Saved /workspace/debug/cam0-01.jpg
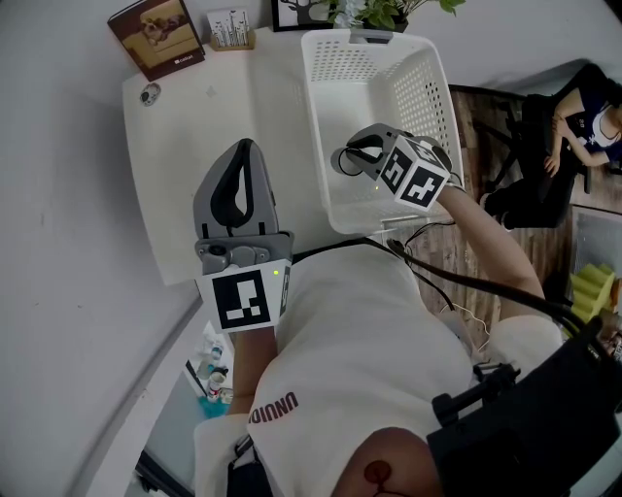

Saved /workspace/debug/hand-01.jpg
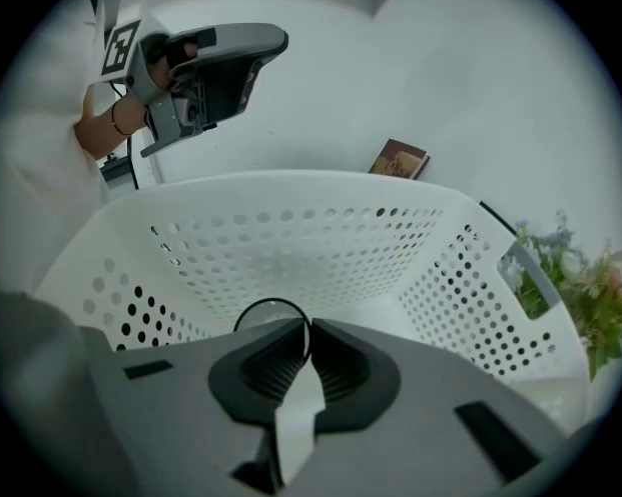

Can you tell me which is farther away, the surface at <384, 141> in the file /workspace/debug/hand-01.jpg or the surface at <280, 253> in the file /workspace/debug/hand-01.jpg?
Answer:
The surface at <384, 141> in the file /workspace/debug/hand-01.jpg.
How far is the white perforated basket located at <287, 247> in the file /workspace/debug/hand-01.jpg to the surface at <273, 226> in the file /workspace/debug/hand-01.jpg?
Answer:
2.6 cm.
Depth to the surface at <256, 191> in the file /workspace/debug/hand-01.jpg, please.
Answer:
8.6 cm.
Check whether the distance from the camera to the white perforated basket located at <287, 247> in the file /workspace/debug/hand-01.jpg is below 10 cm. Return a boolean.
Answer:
False
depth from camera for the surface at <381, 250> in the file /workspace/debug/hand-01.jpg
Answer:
16.2 cm.
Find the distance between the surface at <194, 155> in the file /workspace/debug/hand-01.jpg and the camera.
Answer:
47.0 cm.
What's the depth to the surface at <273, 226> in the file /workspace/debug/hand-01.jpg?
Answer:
10.8 cm.
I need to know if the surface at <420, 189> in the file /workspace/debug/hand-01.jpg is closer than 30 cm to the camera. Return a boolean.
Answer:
True
